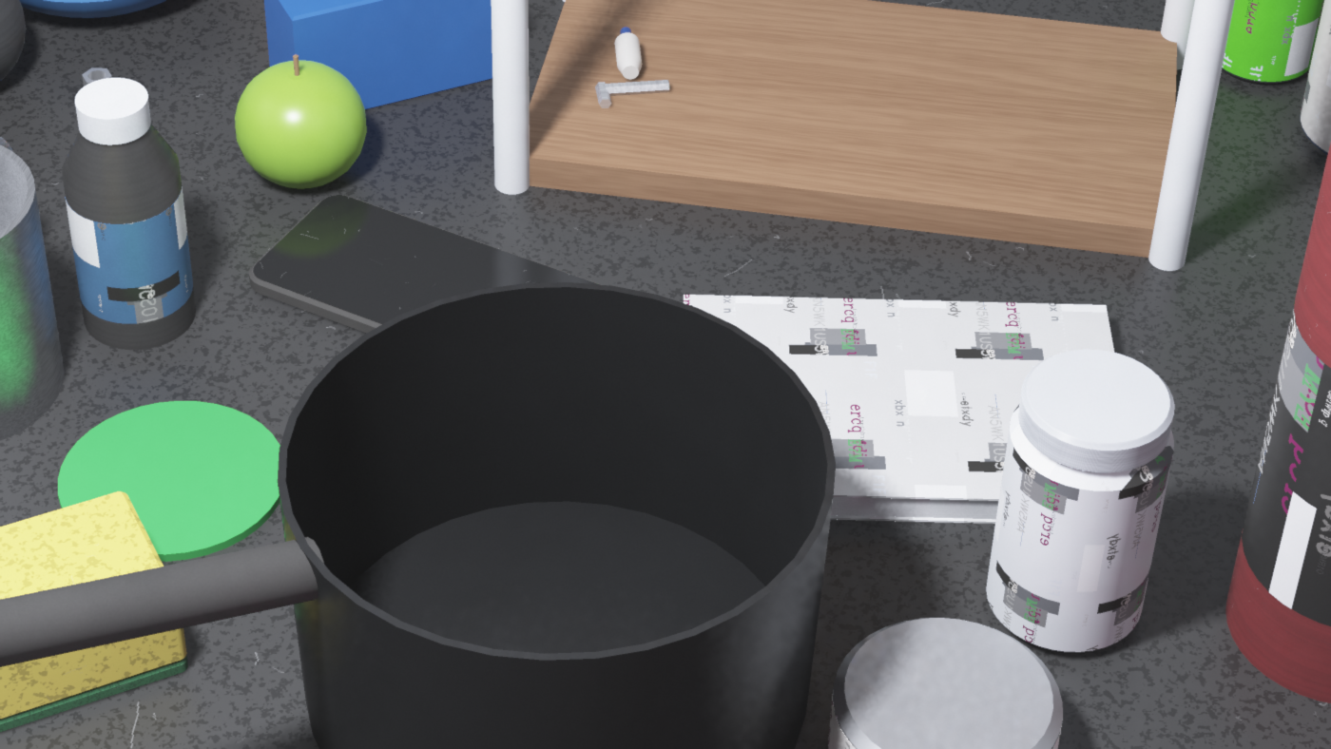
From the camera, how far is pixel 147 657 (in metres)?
1.028

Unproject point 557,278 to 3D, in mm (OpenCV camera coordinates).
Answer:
(-49, -43, 1219)

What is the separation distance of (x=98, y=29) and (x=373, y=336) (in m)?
0.430

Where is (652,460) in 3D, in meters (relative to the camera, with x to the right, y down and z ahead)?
(-0.005, 0.035, 1.091)

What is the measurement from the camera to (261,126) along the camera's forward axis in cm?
124.3

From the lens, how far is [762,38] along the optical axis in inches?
53.37

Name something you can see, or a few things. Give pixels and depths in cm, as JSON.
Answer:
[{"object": "hex key", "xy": [628, 89], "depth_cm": 131.2}]

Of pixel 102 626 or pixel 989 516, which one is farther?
pixel 989 516

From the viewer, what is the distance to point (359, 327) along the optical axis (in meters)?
1.197

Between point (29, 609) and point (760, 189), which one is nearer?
point (29, 609)

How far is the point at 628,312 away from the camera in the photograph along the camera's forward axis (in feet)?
3.437

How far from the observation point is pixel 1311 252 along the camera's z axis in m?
0.956

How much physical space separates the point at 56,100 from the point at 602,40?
27.0 cm

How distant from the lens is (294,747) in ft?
3.330

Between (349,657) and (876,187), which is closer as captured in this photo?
(349,657)

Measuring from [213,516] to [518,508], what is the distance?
4.89 inches

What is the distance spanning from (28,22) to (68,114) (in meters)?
0.087

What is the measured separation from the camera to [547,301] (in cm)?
104.8
